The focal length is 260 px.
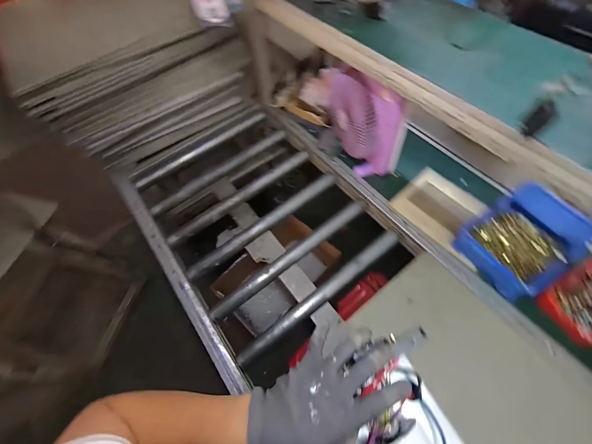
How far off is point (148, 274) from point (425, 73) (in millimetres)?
1602

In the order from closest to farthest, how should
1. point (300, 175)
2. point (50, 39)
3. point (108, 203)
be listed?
point (50, 39), point (300, 175), point (108, 203)

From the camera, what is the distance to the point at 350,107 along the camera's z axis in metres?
0.78

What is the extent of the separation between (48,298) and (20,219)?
3.498 feet

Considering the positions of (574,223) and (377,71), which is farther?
(574,223)

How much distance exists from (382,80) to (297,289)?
0.73 metres

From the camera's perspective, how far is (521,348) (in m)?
0.67

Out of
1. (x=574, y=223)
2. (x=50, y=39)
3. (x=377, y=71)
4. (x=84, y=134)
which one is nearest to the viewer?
(x=377, y=71)

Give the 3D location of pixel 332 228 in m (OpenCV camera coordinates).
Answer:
(0.120, 0.021, 0.862)

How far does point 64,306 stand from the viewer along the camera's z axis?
1670mm

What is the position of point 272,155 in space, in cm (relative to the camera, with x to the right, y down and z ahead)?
(-12.0, -34.2, 136.1)

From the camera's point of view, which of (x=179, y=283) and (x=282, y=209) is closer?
(x=179, y=283)

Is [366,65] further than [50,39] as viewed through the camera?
No

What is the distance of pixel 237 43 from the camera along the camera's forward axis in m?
0.94

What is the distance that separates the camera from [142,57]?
0.85 meters

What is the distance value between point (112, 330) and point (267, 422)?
1.54 metres

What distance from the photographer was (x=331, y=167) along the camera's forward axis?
37.87 inches

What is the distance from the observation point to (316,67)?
1145mm

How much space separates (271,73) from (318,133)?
327mm

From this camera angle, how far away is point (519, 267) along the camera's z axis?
0.72m

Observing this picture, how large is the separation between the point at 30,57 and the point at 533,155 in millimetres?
1525

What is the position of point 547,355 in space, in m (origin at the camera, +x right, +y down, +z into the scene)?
(0.615, 0.326, 0.645)

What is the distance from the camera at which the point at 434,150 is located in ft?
3.04
